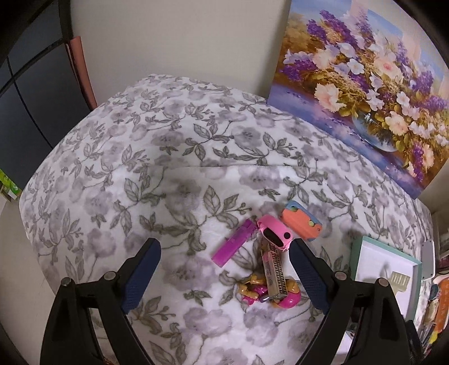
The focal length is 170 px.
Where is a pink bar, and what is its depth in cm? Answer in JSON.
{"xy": [231, 246], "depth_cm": 22.9}
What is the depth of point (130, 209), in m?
0.26
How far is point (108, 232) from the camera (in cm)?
23.2
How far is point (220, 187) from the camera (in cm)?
28.4
